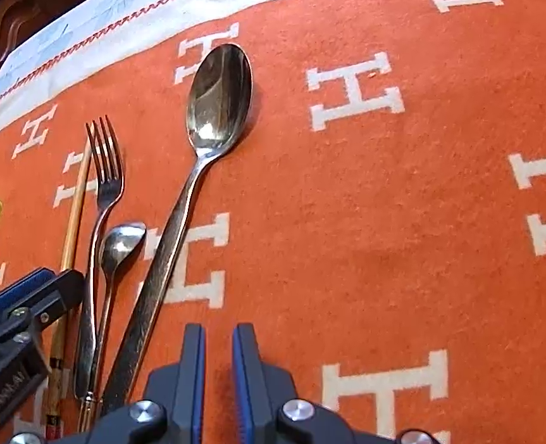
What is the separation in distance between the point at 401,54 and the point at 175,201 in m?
0.142

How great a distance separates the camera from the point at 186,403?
8.1 centimetres

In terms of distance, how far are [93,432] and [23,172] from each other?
269 millimetres

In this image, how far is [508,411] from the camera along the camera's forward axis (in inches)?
4.07

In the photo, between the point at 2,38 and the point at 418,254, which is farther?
the point at 2,38

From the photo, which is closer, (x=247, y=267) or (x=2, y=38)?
(x=247, y=267)

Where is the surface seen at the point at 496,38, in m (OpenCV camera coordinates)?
(0.125, -0.099, 0.169)

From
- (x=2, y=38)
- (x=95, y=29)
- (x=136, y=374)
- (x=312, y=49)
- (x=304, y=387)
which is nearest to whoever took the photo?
(x=304, y=387)

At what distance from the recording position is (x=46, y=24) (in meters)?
0.706

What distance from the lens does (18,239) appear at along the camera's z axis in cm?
22.8

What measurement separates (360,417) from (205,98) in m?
0.164

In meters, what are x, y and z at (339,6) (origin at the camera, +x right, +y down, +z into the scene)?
(0.047, -0.136, 0.218)

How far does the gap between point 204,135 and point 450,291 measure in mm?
135

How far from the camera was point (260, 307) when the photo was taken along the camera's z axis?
0.151 m

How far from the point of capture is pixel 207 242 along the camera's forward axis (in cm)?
17.3

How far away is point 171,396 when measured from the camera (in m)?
0.085

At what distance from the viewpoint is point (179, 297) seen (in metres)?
0.166

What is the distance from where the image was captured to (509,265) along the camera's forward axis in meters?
0.125

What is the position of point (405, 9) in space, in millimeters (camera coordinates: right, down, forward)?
(84, -126, 198)

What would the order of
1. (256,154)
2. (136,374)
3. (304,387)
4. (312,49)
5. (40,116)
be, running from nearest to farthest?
1. (304,387)
2. (136,374)
3. (256,154)
4. (312,49)
5. (40,116)

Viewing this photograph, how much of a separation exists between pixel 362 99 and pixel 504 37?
0.314 feet

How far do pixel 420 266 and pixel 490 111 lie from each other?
0.082 meters

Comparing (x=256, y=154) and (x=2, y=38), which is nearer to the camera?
(x=256, y=154)
